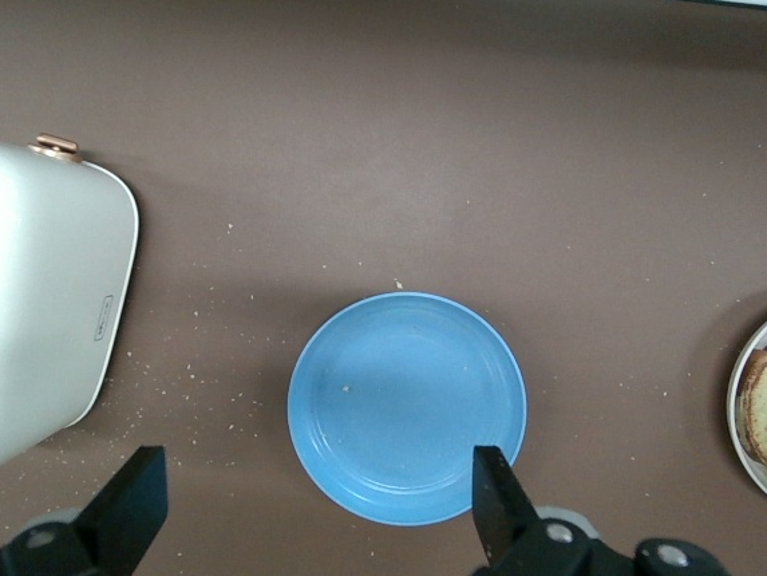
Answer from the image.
<question>Splitting the image down the middle and listing items per half, on which half's list, left or right, does the white toaster not appear?
1: right 2: left</question>
<answer>1</answer>
<question>Is the right half of the image free of the white toaster?
1: no 2: yes</question>
<answer>2</answer>
